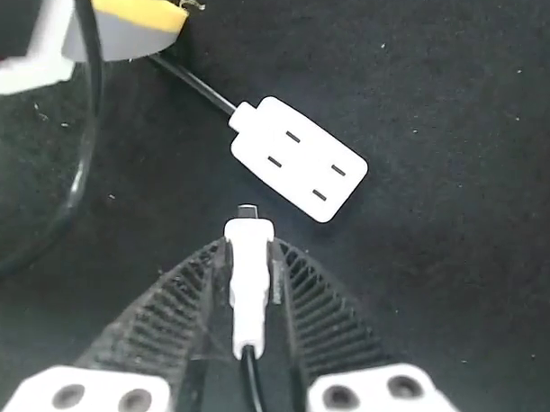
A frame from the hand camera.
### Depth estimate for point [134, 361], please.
About 3.2 inches

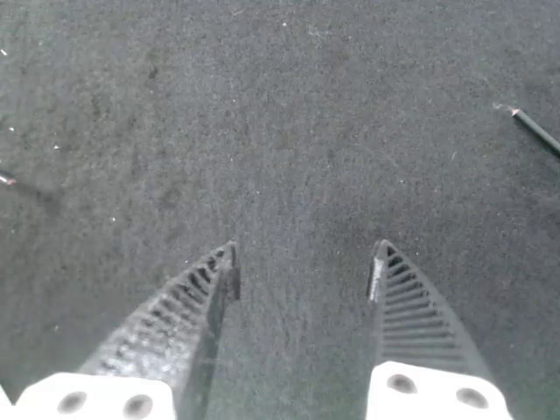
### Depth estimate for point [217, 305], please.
About 4.2 inches

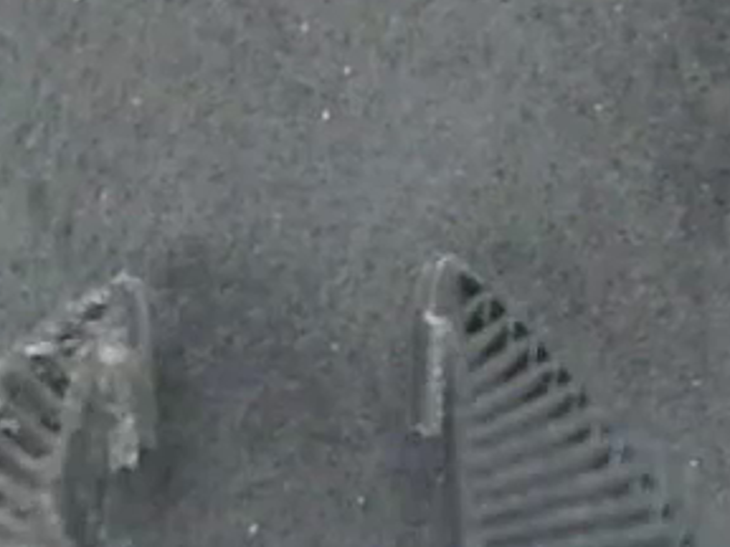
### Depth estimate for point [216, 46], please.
About 5.0 inches

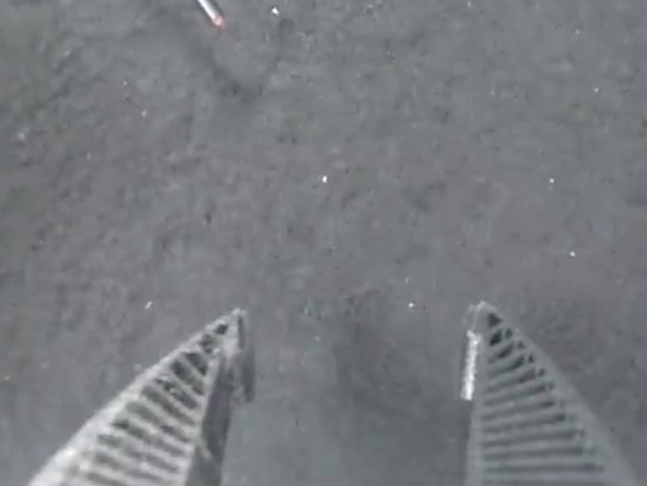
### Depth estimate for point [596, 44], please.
About 6.5 inches

